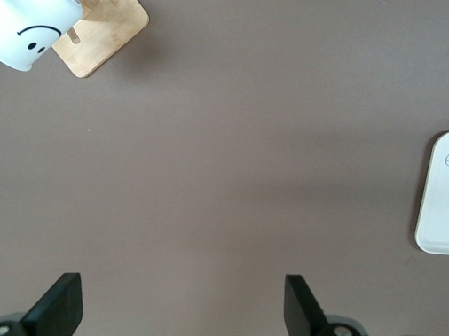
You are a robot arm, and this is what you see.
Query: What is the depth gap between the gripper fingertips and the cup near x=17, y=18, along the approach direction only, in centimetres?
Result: 15.7 cm
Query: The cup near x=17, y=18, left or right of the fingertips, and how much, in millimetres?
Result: left: 158 mm
